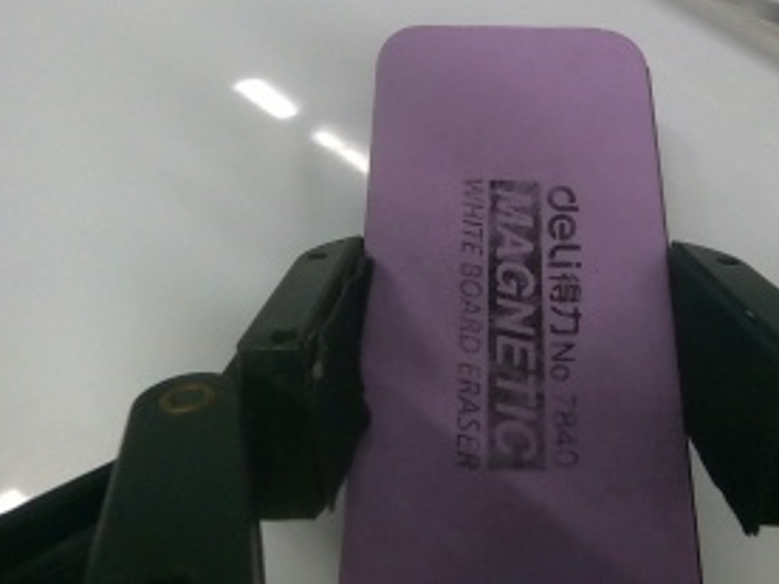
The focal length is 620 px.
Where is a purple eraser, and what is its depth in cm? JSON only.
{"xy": [517, 492], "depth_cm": 8.0}
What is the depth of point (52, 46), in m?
0.14
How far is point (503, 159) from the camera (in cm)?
9.4
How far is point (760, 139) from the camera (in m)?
0.14
